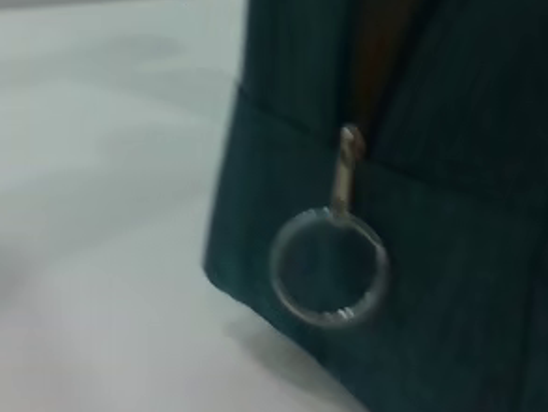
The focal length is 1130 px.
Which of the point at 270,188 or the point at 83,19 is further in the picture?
the point at 83,19

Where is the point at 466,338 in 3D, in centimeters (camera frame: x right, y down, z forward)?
(4.9, 3.3, 29.1)

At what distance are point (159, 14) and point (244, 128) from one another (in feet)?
1.483

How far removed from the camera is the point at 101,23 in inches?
28.76

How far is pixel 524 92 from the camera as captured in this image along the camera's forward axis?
0.860 feet

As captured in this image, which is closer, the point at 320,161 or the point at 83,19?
the point at 320,161

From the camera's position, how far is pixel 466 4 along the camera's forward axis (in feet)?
0.853

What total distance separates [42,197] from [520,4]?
0.903ft

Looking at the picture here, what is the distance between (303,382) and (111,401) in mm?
59

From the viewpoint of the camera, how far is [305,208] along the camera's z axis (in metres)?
0.314

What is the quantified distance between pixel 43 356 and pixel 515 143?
17.3 centimetres

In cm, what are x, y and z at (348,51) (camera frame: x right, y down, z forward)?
(1.9, -3.9, 28.5)

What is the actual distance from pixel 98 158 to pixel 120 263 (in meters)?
0.109

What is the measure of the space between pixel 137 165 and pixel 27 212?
0.062 meters

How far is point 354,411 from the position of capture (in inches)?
13.38

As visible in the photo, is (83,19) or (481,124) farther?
(83,19)

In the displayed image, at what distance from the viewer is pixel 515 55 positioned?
0.259 metres

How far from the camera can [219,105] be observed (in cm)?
58.7

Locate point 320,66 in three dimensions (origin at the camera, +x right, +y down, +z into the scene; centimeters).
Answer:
(1.2, -3.6, 29.3)

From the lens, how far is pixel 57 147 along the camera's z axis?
0.531 meters

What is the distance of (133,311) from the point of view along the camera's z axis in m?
0.389
